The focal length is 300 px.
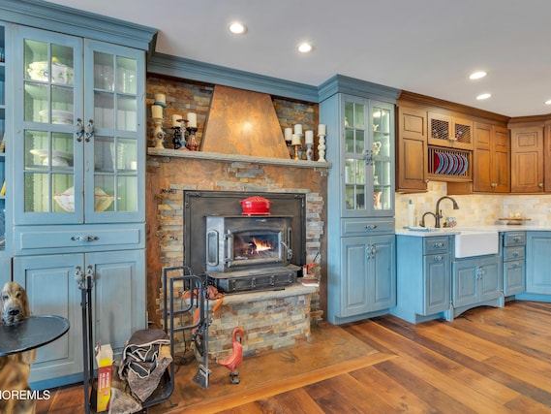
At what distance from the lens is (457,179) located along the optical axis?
3.99 meters

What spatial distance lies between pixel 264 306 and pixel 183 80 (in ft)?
7.17

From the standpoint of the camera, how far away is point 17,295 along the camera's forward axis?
166 centimetres

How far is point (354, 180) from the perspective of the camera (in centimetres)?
329

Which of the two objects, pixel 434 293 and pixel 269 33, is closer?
pixel 269 33

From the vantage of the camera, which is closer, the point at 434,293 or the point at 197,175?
the point at 197,175

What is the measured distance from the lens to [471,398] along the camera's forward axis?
1994 mm

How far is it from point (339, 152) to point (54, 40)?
2.55m

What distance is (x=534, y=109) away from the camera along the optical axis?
13.4 feet

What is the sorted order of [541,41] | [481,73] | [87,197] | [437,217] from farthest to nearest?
[437,217]
[481,73]
[541,41]
[87,197]

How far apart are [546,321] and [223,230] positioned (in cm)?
362

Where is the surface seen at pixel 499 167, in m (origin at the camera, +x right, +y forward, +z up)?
(3.17, 4.39, 0.56)

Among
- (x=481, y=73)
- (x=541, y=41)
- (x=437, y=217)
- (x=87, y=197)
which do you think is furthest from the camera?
(x=437, y=217)

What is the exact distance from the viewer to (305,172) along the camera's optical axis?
3219 millimetres

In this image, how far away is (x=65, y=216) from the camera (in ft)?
6.53

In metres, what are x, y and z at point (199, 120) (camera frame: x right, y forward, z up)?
(-0.73, 2.86, 0.83)

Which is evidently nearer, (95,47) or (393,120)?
(95,47)

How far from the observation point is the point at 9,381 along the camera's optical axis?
1.58m

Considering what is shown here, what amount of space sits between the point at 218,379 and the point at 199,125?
2178mm

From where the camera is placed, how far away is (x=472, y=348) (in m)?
2.70

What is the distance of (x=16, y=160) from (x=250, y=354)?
7.32ft

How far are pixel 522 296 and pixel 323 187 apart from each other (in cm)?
322

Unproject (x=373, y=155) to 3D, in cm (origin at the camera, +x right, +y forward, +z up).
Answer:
(107, 335, 57)
